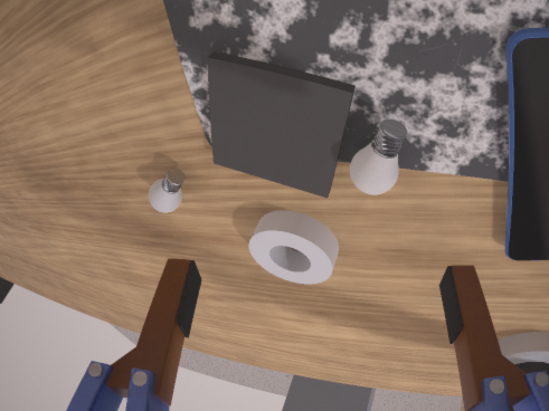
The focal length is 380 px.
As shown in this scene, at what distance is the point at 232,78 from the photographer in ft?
0.62

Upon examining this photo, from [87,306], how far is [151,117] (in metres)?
0.68

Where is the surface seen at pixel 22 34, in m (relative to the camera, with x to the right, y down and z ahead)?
(-0.198, -0.128, 0.231)

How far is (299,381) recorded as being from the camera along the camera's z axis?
1374 mm

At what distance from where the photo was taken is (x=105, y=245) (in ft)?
1.46

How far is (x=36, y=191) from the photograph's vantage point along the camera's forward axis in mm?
421

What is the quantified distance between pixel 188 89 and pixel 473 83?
158 millimetres

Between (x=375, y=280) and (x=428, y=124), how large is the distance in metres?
0.16

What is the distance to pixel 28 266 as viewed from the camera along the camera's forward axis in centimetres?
75.4

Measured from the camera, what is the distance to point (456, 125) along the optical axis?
169mm

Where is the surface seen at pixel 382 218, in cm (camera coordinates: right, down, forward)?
(7.0, 0.8, 24.0)

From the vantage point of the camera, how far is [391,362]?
0.41 metres

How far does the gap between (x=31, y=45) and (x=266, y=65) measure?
0.20 metres

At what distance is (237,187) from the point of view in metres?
0.27
